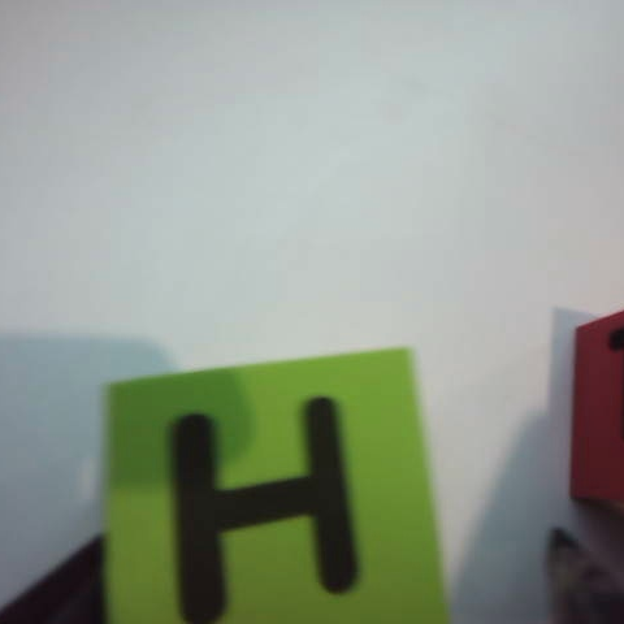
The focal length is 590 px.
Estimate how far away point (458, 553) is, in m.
0.15
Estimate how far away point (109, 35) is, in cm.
16.0
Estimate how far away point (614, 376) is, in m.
0.16
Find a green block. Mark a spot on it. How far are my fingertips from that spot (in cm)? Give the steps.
Where the fingertips would meet: at (334, 550), depth ≈ 9.5 cm
Green block: at (278, 429), depth ≈ 9.7 cm
Ahead = object depth - fingertip depth = 9.7 - 9.5 = 0.2 cm
Right of the fingertips ≈ -0.9 cm
Down from the fingertips ≈ -1.9 cm
Total distance = √(ahead² + right² + down²) = √(0.2² + (-0.9)² + (-1.9)²) = 2.1 cm
